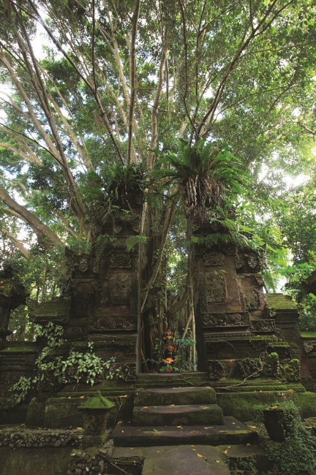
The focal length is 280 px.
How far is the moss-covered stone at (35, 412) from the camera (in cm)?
402.1
